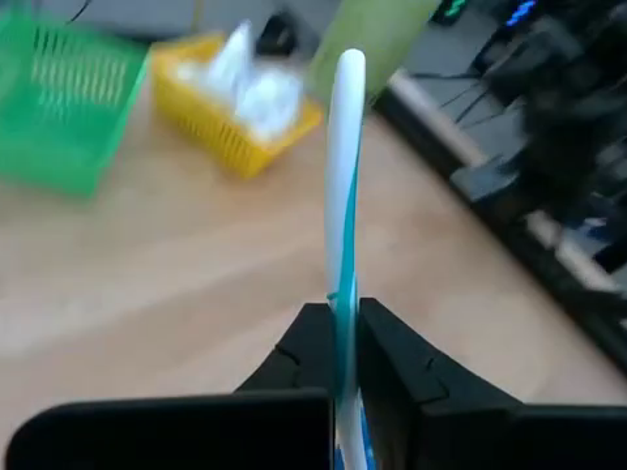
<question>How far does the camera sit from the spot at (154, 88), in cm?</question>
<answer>40.3</answer>
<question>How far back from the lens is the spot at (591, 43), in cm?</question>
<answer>34.3</answer>
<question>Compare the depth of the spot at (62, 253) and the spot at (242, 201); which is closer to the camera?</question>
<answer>spot at (62, 253)</answer>
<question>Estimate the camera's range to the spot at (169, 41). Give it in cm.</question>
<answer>51.1</answer>
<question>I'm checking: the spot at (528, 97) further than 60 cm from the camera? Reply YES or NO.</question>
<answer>NO</answer>
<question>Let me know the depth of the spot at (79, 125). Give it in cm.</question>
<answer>37.5</answer>
